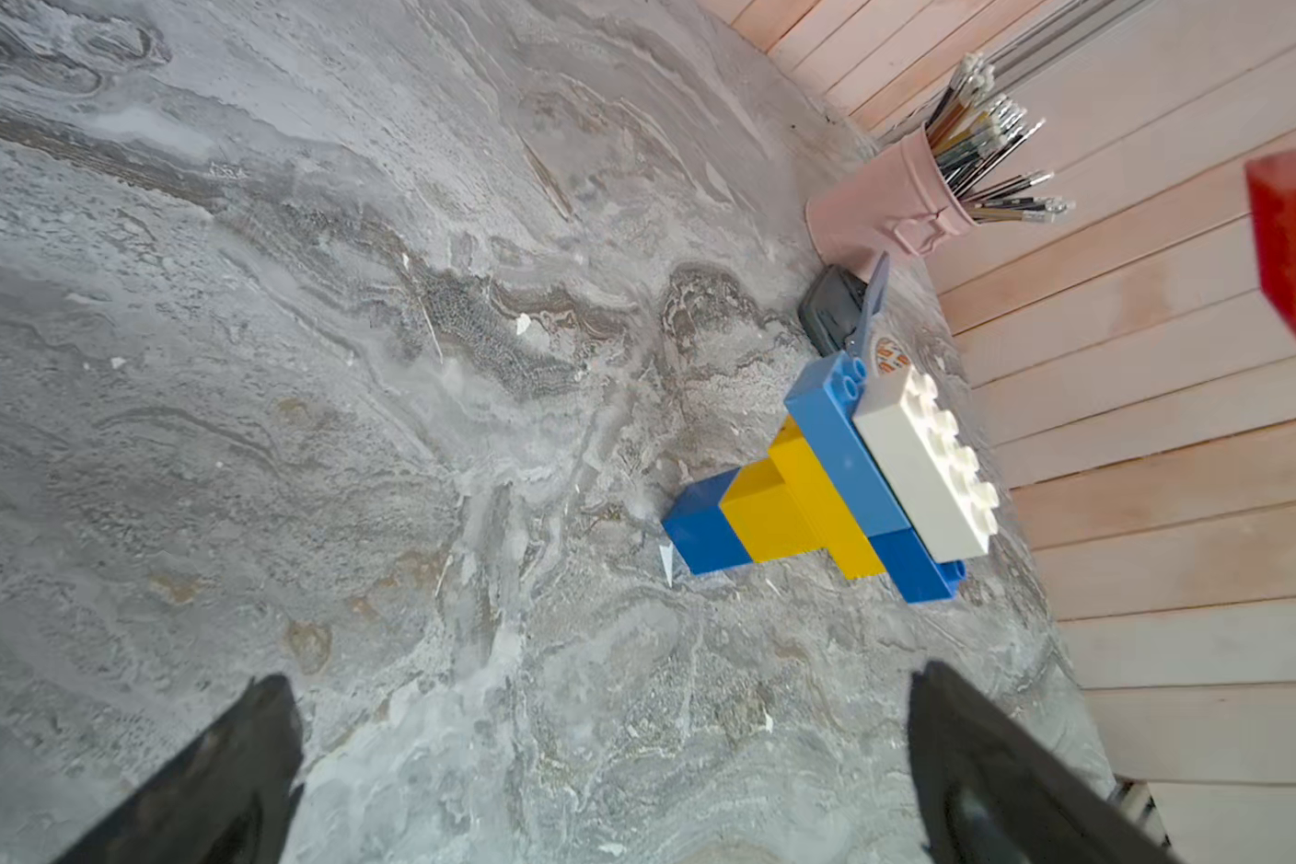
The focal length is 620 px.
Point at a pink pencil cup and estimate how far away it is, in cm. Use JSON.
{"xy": [893, 208], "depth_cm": 50.5}
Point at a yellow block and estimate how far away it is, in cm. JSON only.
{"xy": [838, 534], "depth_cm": 25.3}
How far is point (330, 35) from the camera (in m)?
0.291
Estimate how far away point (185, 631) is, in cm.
17.8
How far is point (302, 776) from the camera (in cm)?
18.3
